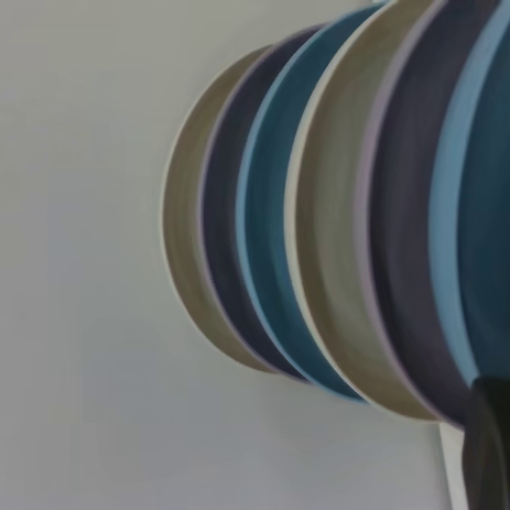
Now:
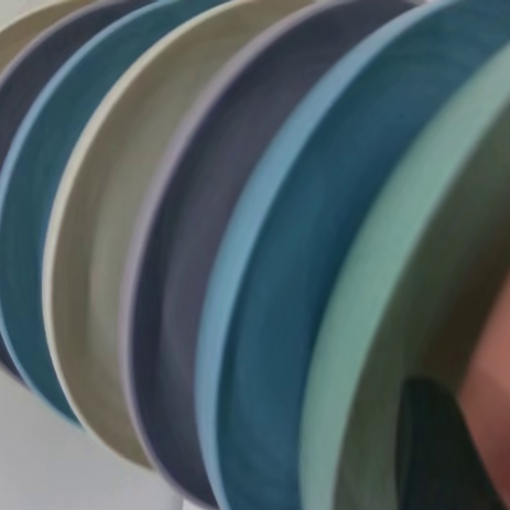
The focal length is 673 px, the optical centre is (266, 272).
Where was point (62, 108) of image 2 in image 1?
[267, 149]
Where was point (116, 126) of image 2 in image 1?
[314, 147]
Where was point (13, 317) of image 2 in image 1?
[277, 321]
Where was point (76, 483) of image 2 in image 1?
[349, 461]
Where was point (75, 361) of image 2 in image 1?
[336, 340]
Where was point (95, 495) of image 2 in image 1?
[368, 469]
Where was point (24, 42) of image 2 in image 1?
[217, 109]
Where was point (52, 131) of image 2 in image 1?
[265, 169]
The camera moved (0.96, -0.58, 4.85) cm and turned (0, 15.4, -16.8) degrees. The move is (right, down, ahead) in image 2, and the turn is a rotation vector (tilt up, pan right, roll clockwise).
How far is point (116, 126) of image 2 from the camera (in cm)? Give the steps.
In image 1: (314, 147)
Lens distortion: small
Without the rotation = (314, 147) rotated by (0, -15.4, 16.8) degrees = (169, 139)
Shift in x = 169 - 116 = 53 px
Pixels from centre = 169 - 266 = -97 px
Depth = (focal length * move right - pixels from centre * move ahead) / shift = (673 * 0.96 - (-97) * 4.85) / 53 = (646.08 - (-470.45)) / 53 = 1116.53 / 53 = 21.1 cm
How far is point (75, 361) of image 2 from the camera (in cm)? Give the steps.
In image 1: (336, 340)
Lens distortion: small
Without the rotation = (336, 340) rotated by (0, -15.4, 16.8) degrees = (133, 332)
Shift in x = 133 - 75 = 58 px
Pixels from centre = 133 - 266 = -133 px
Depth = (focal length * move right - pixels from centre * move ahead) / shift = (673 * 0.96 - (-133) * 4.85) / 58 = (646.08 - (-645.05)) / 58 = 1291.13 / 58 = 22.3 cm
